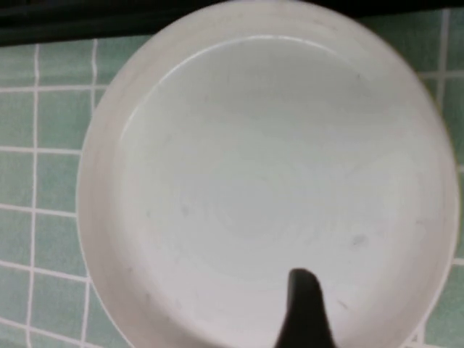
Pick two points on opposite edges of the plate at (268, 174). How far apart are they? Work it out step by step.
Real span ≈ 21.1 cm
Edges: (78, 174), (456, 174)
Span in pixels = 456 − 78 = 378 px
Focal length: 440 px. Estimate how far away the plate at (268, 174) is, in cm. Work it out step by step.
Depth = focal length × real span / span in pixels = 440 × 21.1 / 378 = 24.6 cm
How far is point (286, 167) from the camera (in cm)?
24.8
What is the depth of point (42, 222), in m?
0.329
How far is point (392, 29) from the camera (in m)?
0.223
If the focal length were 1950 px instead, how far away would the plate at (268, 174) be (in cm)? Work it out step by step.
Depth = focal length × real span / span in pixels = 1950 × 21.1 / 378 = 108.8 cm
